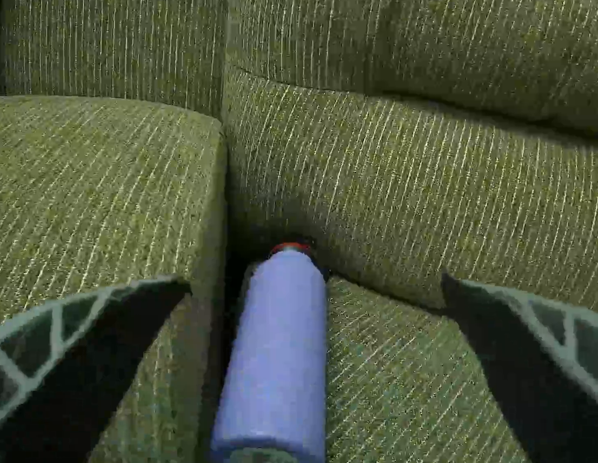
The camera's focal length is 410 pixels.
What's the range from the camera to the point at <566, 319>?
Roughly 3.1 inches
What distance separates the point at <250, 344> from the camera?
Roughly 11.6 inches
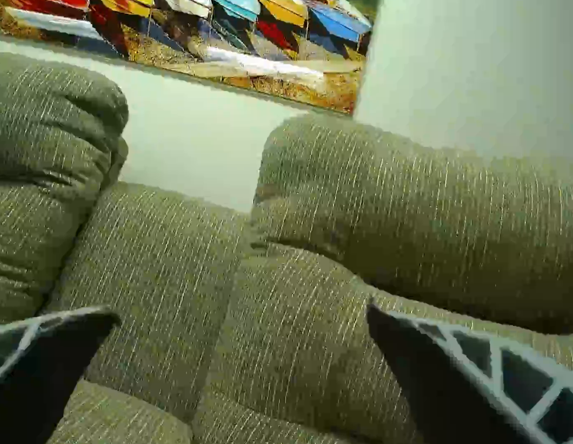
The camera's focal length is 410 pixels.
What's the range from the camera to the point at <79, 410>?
Roughly 16.3 inches
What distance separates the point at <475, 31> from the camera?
Roughly 42.0 inches
